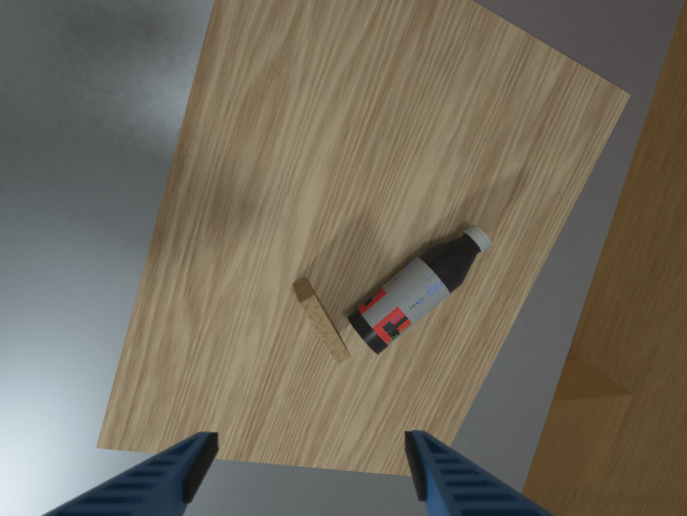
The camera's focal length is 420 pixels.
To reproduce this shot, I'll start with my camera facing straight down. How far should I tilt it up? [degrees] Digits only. 25
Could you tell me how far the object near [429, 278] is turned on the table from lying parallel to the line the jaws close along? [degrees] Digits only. 38
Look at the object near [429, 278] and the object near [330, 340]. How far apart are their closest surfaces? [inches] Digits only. 0.6
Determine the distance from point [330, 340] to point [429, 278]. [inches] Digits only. 4.7
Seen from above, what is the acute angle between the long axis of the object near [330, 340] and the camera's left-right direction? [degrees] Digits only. 64
